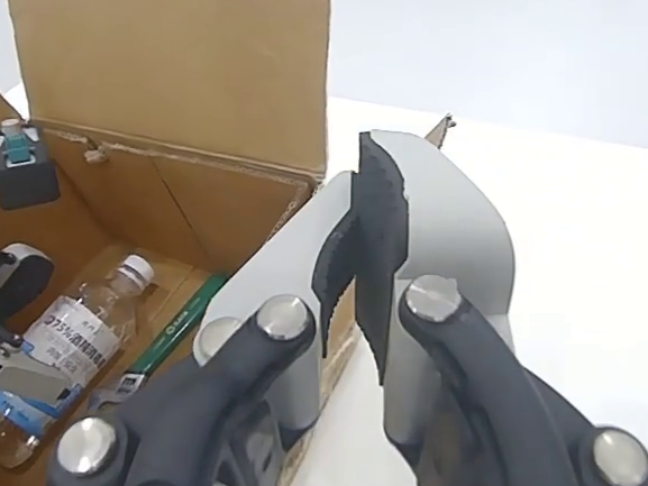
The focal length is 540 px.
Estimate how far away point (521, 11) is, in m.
1.864
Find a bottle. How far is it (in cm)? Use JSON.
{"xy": [83, 330], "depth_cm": 41.9}
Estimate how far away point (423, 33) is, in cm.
188.1
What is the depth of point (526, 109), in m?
1.503
